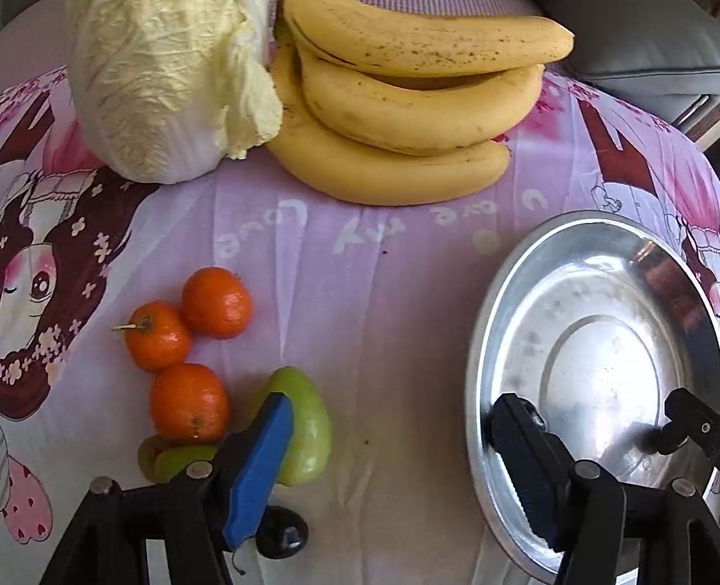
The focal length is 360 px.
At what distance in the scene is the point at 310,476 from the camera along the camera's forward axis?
0.454 ft

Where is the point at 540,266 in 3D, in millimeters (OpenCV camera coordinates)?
(103, -16, 186)

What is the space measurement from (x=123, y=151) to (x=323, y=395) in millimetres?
166

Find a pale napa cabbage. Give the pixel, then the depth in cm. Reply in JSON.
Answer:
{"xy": [164, 46], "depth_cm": 9.5}

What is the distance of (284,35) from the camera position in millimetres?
155

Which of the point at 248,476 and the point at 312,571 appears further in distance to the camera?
the point at 312,571

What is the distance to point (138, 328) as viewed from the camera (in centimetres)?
14.5

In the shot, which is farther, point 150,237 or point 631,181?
point 631,181

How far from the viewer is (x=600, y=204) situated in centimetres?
22.8

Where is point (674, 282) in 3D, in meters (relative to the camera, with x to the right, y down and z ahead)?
(0.227, -0.010, 0.186)

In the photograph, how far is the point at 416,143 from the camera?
0.17 metres

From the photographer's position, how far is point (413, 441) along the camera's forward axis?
0.536ft

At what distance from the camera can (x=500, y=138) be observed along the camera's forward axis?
0.24 meters

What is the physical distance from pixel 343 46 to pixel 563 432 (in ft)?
0.77

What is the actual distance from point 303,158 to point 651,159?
1.137 ft

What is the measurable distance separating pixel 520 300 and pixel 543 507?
0.14 meters

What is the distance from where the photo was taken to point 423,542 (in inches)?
5.69

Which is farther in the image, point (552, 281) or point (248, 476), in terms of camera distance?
point (552, 281)
